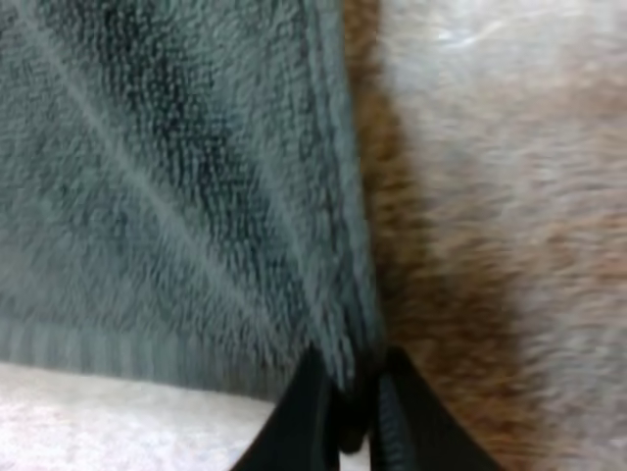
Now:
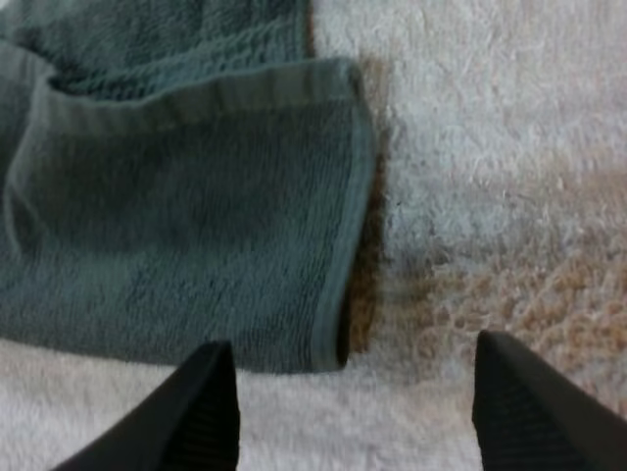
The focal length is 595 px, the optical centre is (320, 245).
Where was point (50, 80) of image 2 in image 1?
out of view
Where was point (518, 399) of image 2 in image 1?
on the gripper
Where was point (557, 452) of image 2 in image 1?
on the gripper
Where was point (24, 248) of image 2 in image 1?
out of view
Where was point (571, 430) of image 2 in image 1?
on the gripper
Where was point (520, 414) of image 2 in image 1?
on the gripper
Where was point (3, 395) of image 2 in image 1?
out of view
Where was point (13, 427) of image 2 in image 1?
out of view
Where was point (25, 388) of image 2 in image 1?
out of view
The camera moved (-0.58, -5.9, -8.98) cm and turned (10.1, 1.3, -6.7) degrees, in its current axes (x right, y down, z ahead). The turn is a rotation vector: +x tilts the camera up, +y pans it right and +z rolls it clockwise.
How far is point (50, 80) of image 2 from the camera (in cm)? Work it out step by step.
In image 1: out of view, so can't triangulate
Estimated depth ≈ 23.4 cm
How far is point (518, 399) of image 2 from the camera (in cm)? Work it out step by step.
In image 1: it moves with the camera, so can't triangulate
Estimated depth ≈ 11.8 cm
